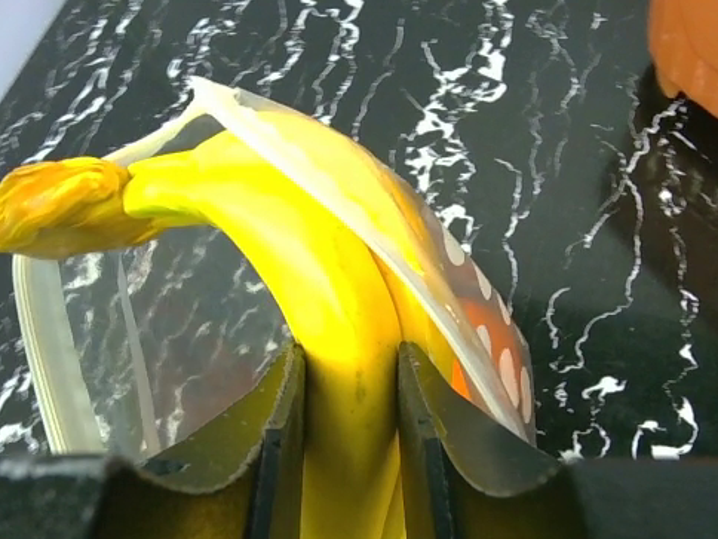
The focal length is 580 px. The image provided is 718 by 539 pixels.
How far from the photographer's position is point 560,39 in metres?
0.449

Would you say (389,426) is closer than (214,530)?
No

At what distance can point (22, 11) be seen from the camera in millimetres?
680

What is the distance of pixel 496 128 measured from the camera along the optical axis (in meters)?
0.428

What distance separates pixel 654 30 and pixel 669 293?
0.546 feet

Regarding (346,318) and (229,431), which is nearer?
(229,431)

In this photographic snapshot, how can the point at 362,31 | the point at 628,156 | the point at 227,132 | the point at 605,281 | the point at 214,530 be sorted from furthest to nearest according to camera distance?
the point at 362,31 → the point at 628,156 → the point at 605,281 → the point at 227,132 → the point at 214,530

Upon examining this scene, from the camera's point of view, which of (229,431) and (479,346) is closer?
(229,431)

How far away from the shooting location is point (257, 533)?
0.223ft

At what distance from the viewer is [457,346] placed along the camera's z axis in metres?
0.143

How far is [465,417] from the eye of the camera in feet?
0.309

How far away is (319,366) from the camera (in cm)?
13.3

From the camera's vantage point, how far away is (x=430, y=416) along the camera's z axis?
9.5 cm

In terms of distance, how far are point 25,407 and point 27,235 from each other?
0.353 m

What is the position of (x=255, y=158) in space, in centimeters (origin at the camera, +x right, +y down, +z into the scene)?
(-2.6, -2.8, 14.9)

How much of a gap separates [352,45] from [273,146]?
40.4 cm

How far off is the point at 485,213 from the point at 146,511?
0.377 m

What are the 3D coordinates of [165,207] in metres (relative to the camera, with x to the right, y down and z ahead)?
(-0.050, -0.016, 0.150)

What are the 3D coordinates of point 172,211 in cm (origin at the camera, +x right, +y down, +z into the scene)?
(-4.9, -1.5, 15.2)

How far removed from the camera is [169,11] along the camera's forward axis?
614mm

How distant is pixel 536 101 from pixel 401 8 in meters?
0.165

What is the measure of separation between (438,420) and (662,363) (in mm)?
282

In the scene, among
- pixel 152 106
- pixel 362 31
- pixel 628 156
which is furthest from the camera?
pixel 152 106
